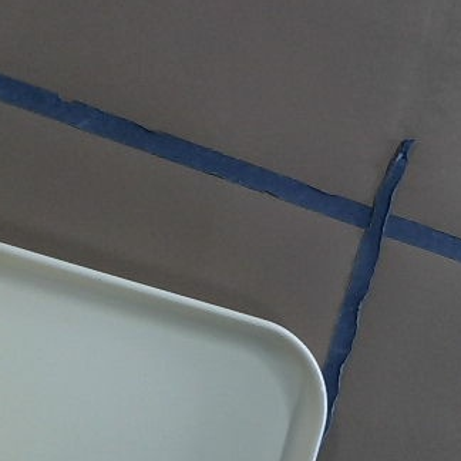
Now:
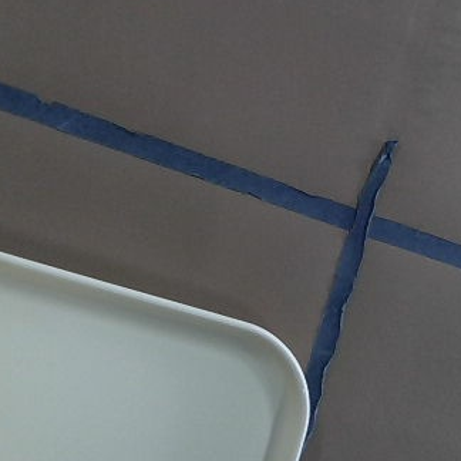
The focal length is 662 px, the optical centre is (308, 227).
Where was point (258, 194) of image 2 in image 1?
[275, 192]
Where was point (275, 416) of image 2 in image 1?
[292, 413]
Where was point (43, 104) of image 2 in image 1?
[63, 102]
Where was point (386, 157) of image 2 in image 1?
[402, 156]
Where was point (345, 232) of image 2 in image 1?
[361, 231]
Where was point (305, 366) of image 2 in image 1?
[322, 364]
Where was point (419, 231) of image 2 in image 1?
[435, 230]
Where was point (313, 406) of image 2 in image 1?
[330, 404]
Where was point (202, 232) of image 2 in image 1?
[220, 230]
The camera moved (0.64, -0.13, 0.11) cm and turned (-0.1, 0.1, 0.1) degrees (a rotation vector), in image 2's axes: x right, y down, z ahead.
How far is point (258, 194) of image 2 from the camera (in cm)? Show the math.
Match in image 1: (275, 192)
Lens distortion: small
With the camera's turn undone = (275, 192) rotated by (0.1, -0.1, -0.1) degrees = (274, 191)
Shift in x = 274 - 258 = 16 px
Pixels from centre = 274 - 308 = -34 px
Depth = (focal length * move right - pixels from centre * move ahead) / shift = (662 * 0.64 - (-34) * 0.11) / 16 = (423.68 - (-3.74)) / 16 = 427.42 / 16 = 26.7 cm
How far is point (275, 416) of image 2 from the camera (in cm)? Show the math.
Match in image 1: (292, 413)
Lens distortion: small
With the camera's turn undone = (292, 413) rotated by (0.1, -0.1, -0.1) degrees = (291, 412)
Shift in x = 291 - 275 = 16 px
Pixels from centre = 291 - 308 = -17 px
Depth = (focal length * move right - pixels from centre * move ahead) / shift = (662 * 0.64 - (-17) * 0.11) / 16 = (423.68 - (-1.87)) / 16 = 425.55 / 16 = 26.6 cm
